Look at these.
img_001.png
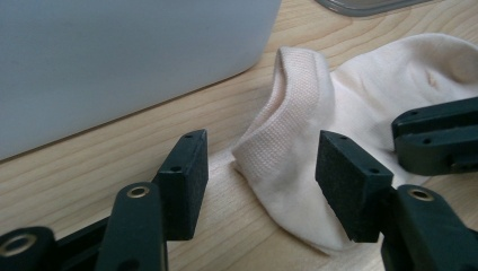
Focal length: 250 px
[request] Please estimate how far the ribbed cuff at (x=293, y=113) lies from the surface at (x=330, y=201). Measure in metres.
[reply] 0.04 m
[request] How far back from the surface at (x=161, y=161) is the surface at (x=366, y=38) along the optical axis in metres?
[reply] 0.09 m
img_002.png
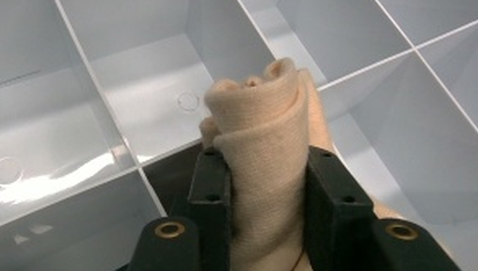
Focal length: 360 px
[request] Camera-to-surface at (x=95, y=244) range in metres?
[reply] 0.14 m
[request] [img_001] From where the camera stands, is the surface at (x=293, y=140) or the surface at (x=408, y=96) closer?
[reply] The surface at (x=293, y=140)
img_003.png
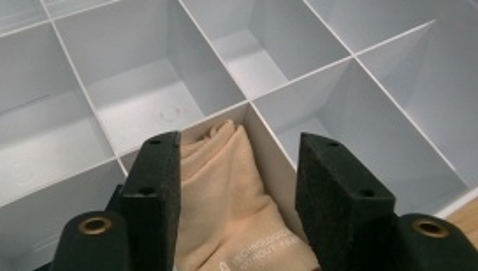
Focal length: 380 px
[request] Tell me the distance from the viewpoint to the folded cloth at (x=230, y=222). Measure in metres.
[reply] 0.17 m
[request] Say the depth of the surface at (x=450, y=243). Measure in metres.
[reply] 0.07 m
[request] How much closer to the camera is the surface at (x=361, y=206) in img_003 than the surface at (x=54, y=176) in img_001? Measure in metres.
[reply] 0.03 m
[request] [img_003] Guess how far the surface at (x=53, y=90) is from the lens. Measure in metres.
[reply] 0.21 m
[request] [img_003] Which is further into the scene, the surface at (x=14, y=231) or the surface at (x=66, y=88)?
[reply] The surface at (x=66, y=88)
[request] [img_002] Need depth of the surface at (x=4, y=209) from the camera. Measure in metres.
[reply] 0.14 m
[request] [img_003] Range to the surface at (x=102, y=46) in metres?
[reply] 0.20 m
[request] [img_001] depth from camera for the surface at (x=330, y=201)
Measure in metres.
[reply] 0.09 m
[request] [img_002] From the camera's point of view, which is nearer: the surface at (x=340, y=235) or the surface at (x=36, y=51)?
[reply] The surface at (x=340, y=235)
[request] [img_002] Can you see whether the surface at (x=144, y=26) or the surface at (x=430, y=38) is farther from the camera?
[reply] The surface at (x=430, y=38)
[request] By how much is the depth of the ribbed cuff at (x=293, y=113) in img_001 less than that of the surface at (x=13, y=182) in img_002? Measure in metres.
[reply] 0.04 m
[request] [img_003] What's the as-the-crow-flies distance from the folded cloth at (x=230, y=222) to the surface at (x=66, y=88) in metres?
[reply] 0.12 m
